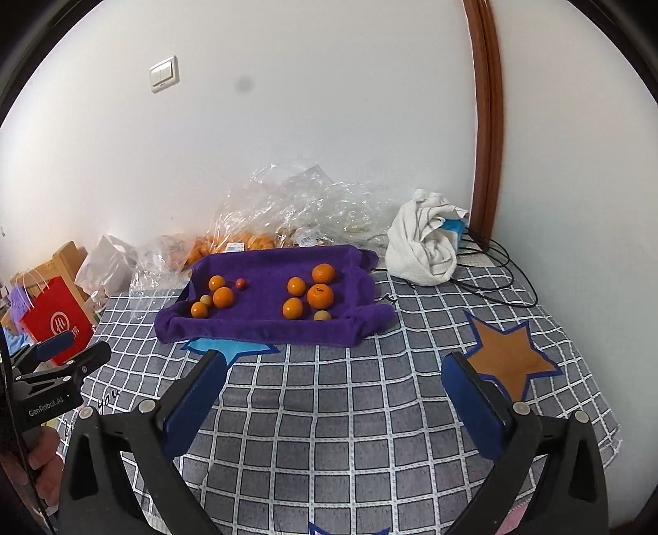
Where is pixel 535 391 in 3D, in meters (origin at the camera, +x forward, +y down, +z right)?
(0.234, 0.148, 0.269)

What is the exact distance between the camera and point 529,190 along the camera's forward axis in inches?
15.97

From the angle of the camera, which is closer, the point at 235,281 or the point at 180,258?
the point at 235,281

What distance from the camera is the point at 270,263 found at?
520 millimetres

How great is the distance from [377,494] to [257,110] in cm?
71.3

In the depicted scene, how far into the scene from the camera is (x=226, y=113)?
470 mm

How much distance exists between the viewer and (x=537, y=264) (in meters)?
0.417

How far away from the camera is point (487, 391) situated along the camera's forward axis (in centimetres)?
7.3

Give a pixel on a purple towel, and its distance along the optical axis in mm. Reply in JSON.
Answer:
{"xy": [263, 329], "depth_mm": 355}

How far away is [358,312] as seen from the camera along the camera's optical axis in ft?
1.134

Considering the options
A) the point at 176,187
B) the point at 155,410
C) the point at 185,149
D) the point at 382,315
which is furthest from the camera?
the point at 176,187

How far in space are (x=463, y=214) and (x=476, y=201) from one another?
0.189 metres

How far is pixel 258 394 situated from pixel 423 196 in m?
0.565

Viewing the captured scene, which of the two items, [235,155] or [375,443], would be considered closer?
[375,443]

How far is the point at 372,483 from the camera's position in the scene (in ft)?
0.641

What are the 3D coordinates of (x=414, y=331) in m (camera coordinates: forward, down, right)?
(0.353, 0.075, 0.117)

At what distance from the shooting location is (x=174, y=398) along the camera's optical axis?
0.069m

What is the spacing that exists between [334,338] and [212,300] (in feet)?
0.812
